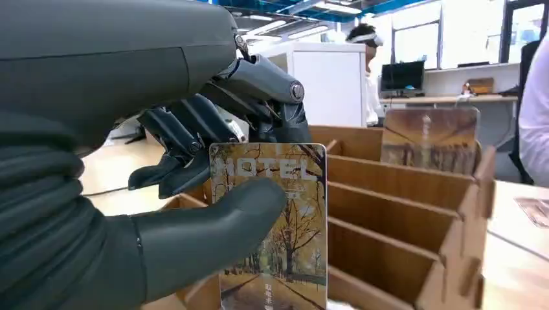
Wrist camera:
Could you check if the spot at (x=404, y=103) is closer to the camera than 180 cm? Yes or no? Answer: no
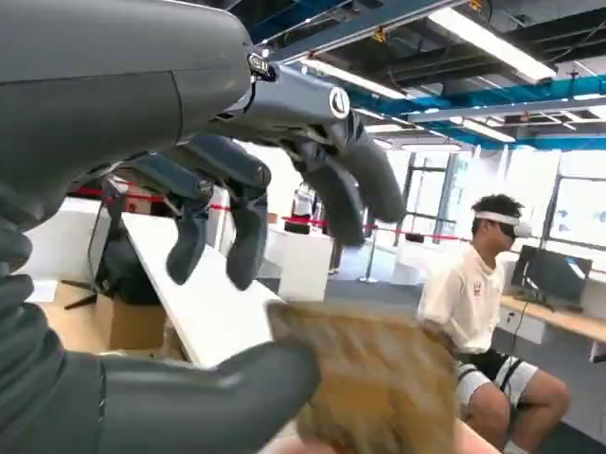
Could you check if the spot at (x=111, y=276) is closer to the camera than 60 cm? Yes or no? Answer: no
